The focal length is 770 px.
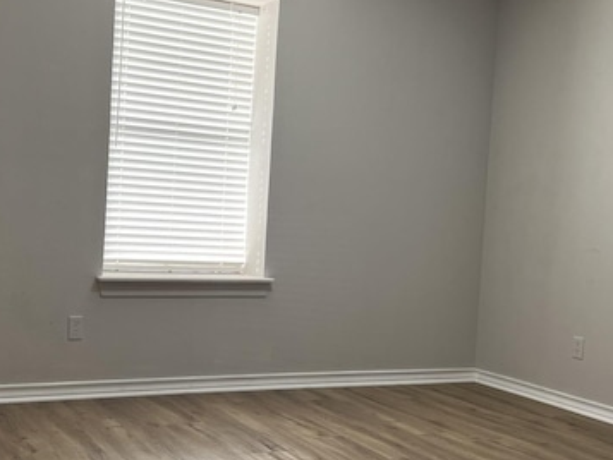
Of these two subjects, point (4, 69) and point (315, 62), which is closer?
point (4, 69)

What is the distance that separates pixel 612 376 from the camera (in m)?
4.33

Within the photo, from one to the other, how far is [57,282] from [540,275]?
2817mm

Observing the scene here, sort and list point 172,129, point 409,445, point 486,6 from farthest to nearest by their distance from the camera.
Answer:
1. point 486,6
2. point 172,129
3. point 409,445

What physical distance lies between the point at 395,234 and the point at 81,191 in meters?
1.98

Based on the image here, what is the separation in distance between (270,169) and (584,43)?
1950 millimetres

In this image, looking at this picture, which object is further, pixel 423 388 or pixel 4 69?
pixel 423 388

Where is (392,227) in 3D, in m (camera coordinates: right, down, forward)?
(0.52, -0.02, 4.84)

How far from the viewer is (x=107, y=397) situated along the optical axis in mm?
3920

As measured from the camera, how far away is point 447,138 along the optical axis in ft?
16.5

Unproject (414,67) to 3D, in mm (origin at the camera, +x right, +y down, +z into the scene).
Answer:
(665, -1007, 4872)

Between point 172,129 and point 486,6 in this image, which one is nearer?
point 172,129

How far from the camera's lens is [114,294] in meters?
3.95

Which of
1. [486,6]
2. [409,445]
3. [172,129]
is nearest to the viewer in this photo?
[409,445]

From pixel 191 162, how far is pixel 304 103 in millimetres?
752

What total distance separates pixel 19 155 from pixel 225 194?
46.9 inches

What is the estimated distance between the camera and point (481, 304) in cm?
517

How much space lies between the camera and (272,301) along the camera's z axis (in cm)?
443

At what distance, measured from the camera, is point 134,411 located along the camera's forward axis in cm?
371

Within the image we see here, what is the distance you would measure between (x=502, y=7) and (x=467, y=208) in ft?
4.36

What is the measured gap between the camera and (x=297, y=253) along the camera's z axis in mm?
4509

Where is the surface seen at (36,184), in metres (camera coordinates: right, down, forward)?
(-1.33, -0.22, 3.72)

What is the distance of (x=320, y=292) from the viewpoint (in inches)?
181
